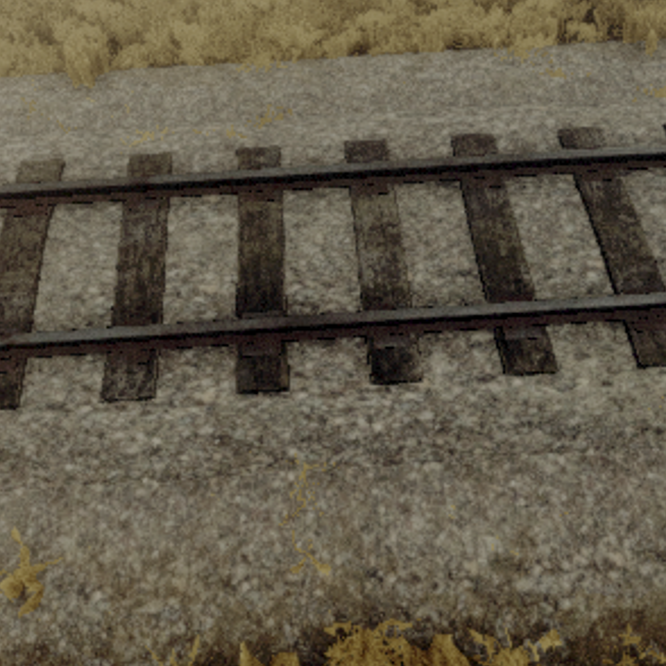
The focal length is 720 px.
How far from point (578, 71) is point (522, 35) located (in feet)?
3.32

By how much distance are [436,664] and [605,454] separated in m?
1.92

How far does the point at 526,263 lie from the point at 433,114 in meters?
2.00

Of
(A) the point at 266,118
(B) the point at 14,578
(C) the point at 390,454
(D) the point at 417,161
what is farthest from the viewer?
(A) the point at 266,118

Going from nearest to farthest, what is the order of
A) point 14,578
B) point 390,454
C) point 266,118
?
point 14,578, point 390,454, point 266,118

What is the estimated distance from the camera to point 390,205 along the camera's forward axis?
644 cm

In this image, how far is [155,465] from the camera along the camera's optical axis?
553 cm

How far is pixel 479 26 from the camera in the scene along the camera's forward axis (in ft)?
26.9

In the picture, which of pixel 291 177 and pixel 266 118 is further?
pixel 266 118

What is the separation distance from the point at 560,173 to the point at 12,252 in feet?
16.3

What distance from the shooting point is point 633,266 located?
6.13 metres

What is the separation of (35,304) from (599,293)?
4.70m

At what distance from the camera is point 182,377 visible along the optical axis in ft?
18.8

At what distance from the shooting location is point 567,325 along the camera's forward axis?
5941 millimetres

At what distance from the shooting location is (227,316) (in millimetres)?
5986

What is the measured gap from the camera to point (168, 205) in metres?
6.50

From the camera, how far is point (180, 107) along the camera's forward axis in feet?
24.0

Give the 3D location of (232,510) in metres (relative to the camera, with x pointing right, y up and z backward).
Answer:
(-0.73, -1.23, -5.43)

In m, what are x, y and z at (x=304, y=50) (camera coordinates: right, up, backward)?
(-0.32, 3.28, -7.97)

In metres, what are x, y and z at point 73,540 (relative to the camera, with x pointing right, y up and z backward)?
(-1.84, -1.42, -5.34)

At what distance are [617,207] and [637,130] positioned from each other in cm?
108

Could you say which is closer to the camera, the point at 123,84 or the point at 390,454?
the point at 390,454

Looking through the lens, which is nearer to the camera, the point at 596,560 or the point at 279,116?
the point at 596,560
